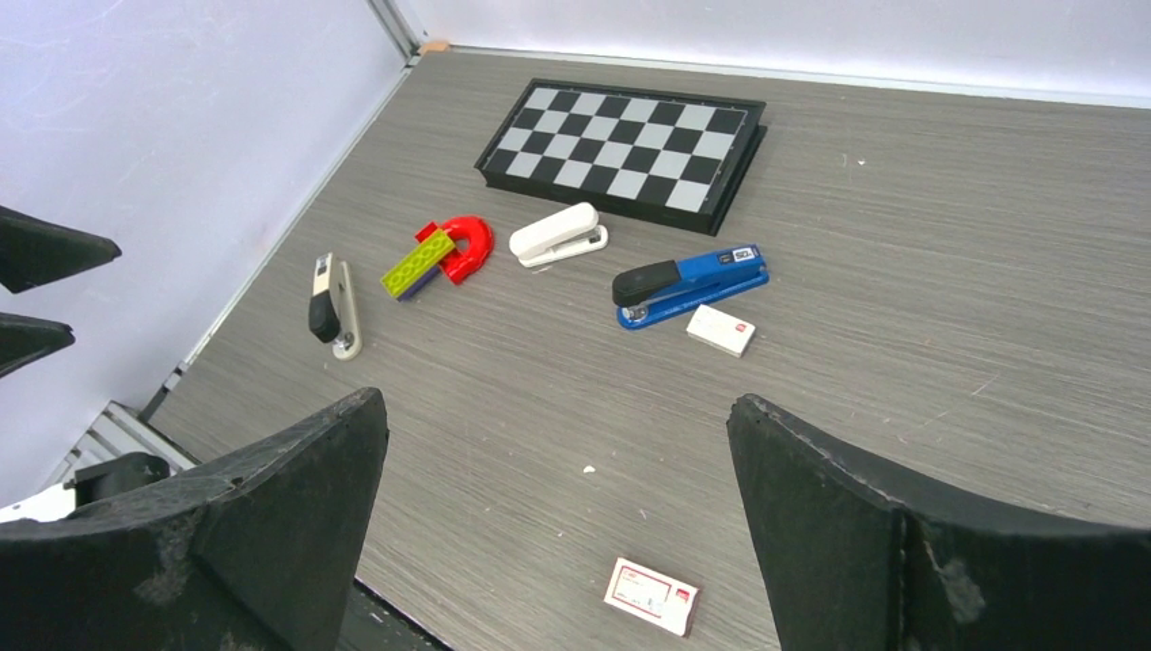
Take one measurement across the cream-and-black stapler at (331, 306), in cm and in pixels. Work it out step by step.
Actual span ≈ 5.8 cm
Endpoints: (308, 311), (355, 303)
Apparent span = √((355 - 308)² + (311 - 303)²) = 48 px
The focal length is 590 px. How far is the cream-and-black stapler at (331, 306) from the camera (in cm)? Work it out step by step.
Distance = focal length × actual span / apparent span = 590 × 5.8 / 48 = 71.3 cm
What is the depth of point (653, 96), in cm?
68.9
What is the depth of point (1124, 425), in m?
0.425
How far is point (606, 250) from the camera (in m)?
0.653
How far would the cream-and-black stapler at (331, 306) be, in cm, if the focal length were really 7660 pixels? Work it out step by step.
Distance = focal length × actual span / apparent span = 7660 × 5.8 / 48 = 925.6 cm
